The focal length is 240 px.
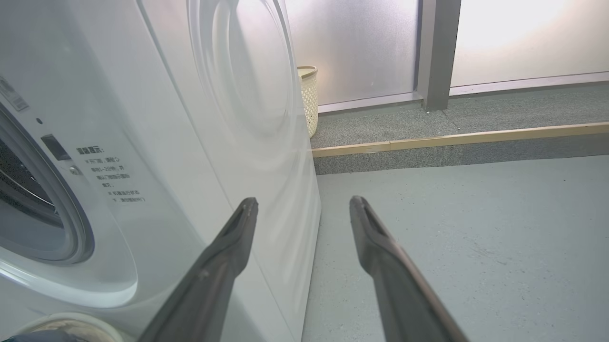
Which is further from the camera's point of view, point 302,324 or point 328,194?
point 328,194

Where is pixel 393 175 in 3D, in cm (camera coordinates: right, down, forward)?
(35.4, 1.9, 91.6)

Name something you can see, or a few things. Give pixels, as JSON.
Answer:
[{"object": "cream perforated bin", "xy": [308, 95]}]

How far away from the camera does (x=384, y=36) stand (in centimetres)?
96.4

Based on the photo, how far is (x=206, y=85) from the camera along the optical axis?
22.6 cm

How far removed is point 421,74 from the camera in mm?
1002

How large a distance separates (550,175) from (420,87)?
1.866 feet

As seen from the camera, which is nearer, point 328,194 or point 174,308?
point 174,308

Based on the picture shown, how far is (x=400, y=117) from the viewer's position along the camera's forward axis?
3.395ft

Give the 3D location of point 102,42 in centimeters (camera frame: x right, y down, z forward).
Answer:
(-12.2, -7.8, 13.6)

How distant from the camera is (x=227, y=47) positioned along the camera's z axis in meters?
0.262

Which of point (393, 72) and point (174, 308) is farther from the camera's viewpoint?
point (393, 72)

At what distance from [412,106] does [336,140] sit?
0.418 metres

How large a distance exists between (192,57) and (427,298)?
239 mm

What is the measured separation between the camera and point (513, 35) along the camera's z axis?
89.7cm

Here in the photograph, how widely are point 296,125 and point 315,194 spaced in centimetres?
26.5

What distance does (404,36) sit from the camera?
954 mm

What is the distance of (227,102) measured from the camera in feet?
0.851
